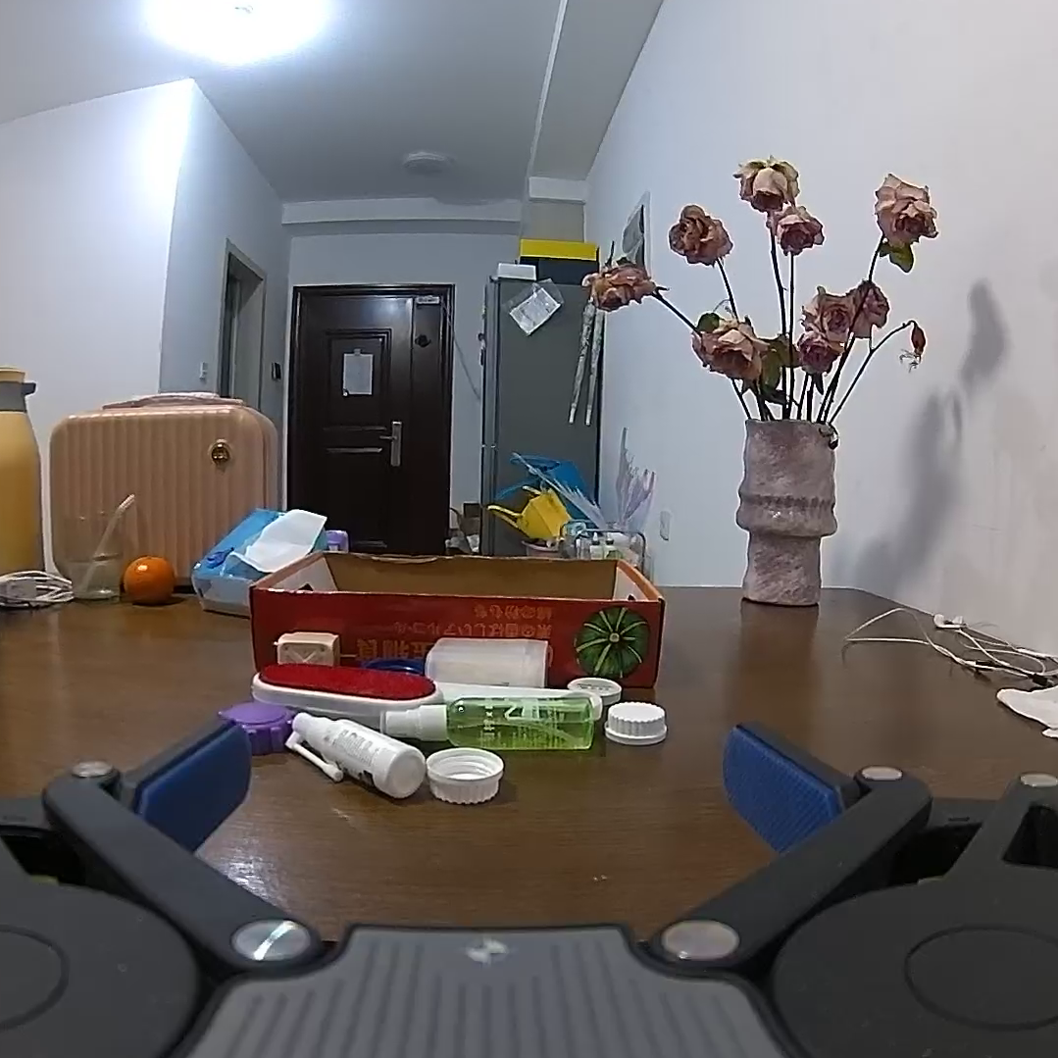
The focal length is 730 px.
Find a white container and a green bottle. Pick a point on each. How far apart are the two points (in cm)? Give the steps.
White container: at (487, 661), depth ~ 51.0 cm
Green bottle: at (522, 722), depth ~ 43.1 cm
Offset in the image plane ~ 3.3 cm
Depth offset = 51.0 - 43.1 = 7.9 cm
Straight-line distance = sqrt(offset in the image plane**2 + depth offset**2) = sqrt(3.3**2 + 7.9**2) = 8.6 cm
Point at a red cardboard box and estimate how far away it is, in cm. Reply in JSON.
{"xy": [458, 621], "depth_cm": 56.4}
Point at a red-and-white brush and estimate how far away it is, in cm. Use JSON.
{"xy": [346, 689], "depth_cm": 46.2}
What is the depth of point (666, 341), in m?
2.30
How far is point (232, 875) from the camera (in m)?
0.29
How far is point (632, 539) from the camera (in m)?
2.48
